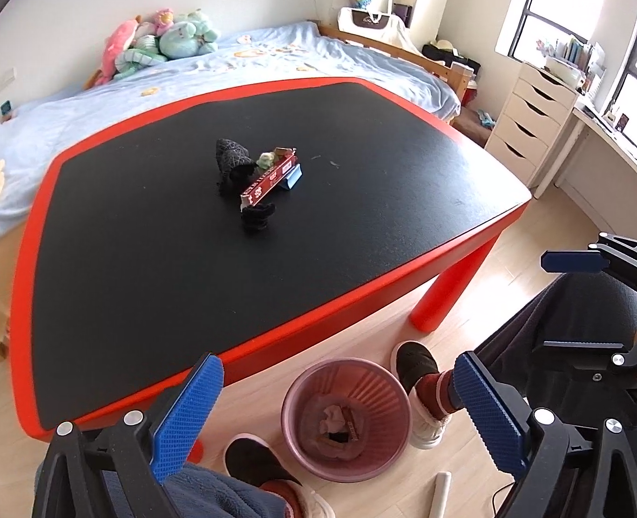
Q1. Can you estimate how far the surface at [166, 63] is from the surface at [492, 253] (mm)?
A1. 1598 millimeters

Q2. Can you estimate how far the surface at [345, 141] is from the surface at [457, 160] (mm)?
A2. 175 millimeters

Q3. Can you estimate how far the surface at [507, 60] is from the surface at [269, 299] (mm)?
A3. 2335 millimeters

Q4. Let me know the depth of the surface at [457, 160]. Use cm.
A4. 38.4 centimeters

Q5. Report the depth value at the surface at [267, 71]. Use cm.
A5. 79.0 centimeters

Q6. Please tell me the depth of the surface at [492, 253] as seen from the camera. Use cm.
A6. 94.2 centimeters

